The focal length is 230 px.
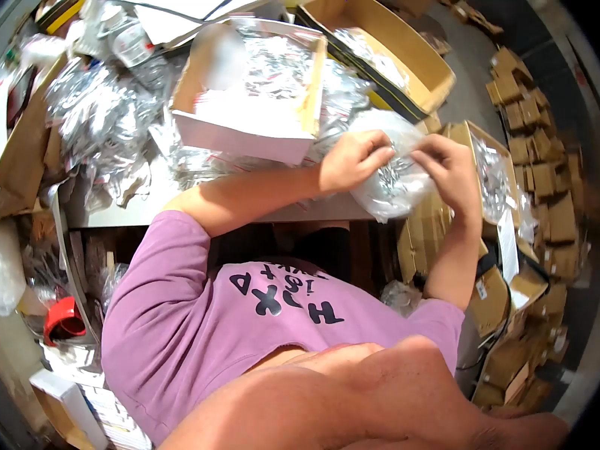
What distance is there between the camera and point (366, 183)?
0.346 meters

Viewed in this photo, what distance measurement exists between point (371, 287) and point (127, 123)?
86.6 cm

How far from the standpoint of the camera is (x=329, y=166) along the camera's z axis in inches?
11.44

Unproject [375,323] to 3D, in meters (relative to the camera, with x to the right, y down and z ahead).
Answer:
(0.098, 0.126, 0.267)

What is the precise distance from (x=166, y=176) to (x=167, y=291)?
0.823 feet

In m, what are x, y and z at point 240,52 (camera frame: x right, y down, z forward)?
(-0.082, -0.252, 0.259)

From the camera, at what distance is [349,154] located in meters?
0.274

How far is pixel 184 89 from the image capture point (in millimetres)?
207

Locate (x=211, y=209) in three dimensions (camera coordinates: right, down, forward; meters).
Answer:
(-0.116, -0.021, 0.287)

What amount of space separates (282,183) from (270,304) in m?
0.160

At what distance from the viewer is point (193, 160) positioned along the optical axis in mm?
337

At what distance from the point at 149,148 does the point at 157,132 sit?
0.135 feet

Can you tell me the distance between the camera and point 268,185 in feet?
1.012

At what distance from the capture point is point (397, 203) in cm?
34.3

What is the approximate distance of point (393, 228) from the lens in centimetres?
66.4

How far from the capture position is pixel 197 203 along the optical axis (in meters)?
0.282
